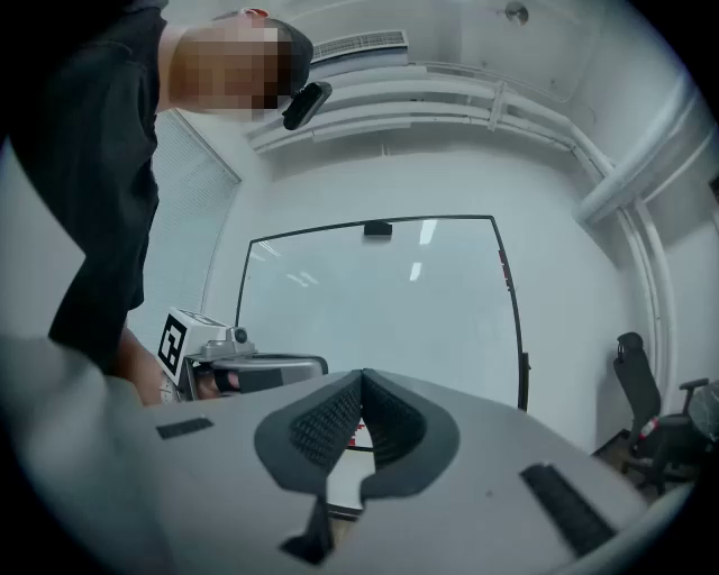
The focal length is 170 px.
**Taking 30 centimeters as the threshold, is the point at (428, 217) beyond it from the camera? Yes or no?**
Yes

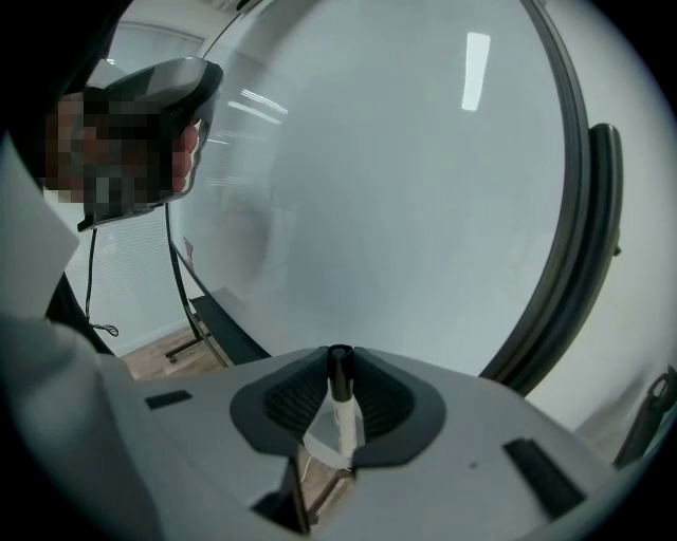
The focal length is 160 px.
**Taking 6 centimeters as the threshold, is the point at (293, 178) beyond it from the camera? Yes or no?**
Yes

